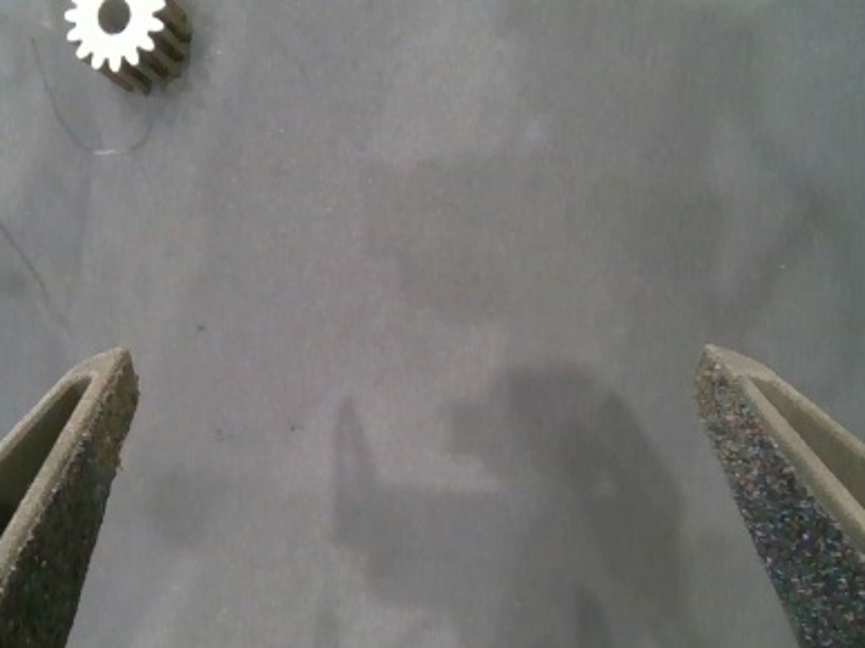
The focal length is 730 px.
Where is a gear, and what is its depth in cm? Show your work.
Location: (137, 59)
Edge pixels: (77, 46), (188, 46)
Span in pixels = 188 - 77 = 111 px
Real span ≈ 4.3 cm
Distance from the camera = focal length × real span / span in pixels = 730 × 4.3 / 111 = 28.3 cm
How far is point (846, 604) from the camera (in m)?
0.084
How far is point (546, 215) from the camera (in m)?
0.271
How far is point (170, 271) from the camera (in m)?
0.304
